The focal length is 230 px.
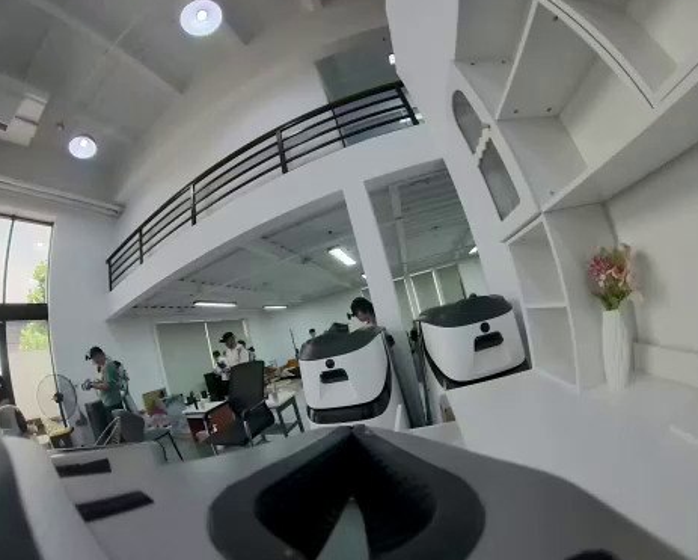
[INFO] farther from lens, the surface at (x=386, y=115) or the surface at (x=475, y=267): the surface at (x=475, y=267)
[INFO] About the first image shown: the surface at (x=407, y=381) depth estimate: 1.69 m
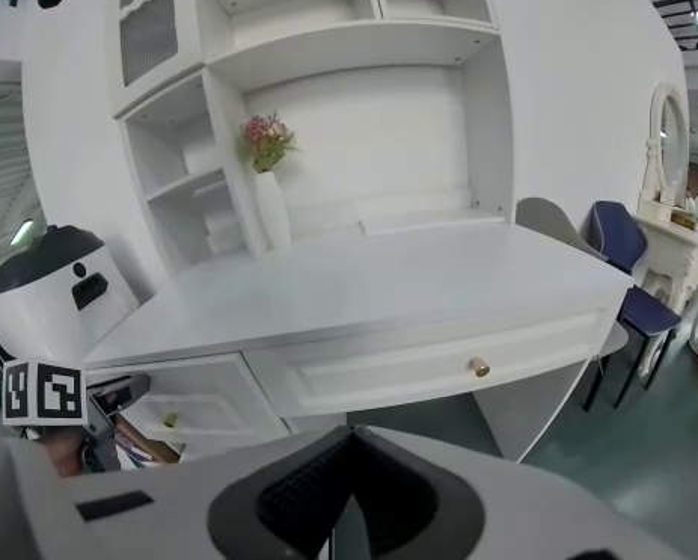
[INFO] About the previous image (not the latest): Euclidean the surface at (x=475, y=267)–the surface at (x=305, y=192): 5.17 m
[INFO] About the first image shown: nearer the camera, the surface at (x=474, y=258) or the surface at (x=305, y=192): the surface at (x=305, y=192)
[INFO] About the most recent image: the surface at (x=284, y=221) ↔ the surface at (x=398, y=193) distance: 0.38 m
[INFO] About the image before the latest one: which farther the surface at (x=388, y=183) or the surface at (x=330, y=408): the surface at (x=388, y=183)
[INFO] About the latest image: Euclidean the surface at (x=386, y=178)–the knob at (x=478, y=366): 0.66 m
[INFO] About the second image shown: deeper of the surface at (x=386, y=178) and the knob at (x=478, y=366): the surface at (x=386, y=178)
